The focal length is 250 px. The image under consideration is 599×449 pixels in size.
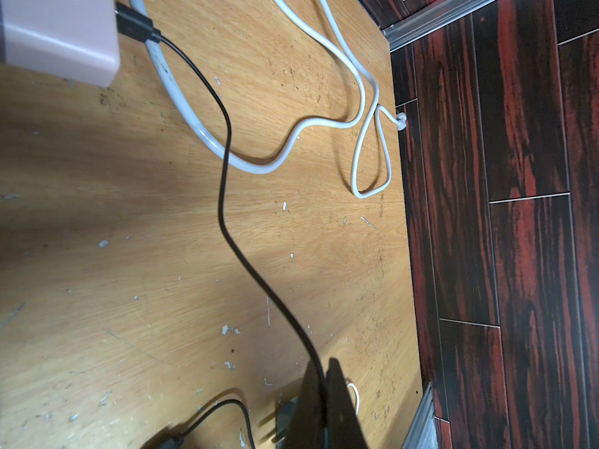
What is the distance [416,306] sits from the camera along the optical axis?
1.816 feet

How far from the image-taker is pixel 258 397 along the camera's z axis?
8.10 inches

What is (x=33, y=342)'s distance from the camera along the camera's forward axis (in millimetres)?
119

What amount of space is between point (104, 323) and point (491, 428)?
68.6 centimetres

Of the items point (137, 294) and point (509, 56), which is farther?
point (509, 56)

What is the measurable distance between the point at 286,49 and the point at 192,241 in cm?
20.6

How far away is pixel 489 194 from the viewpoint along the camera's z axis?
449 millimetres

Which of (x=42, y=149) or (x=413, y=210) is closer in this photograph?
(x=42, y=149)

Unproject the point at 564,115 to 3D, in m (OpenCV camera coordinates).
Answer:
(0.430, -0.167, 0.377)

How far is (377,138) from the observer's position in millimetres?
432

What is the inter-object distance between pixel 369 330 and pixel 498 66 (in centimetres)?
48.7

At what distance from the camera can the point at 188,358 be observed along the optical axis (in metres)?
0.168

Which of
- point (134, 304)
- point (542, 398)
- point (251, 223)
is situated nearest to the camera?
point (134, 304)

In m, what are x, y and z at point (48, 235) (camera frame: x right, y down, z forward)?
(-0.115, 0.005, 0.125)

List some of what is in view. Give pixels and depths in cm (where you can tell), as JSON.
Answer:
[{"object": "pink charger", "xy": [63, 42], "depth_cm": 9.9}, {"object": "black cable", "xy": [222, 186]}]

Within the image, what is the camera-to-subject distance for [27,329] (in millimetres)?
119

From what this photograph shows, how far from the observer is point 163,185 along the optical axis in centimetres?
16.4

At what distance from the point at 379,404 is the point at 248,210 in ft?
1.134
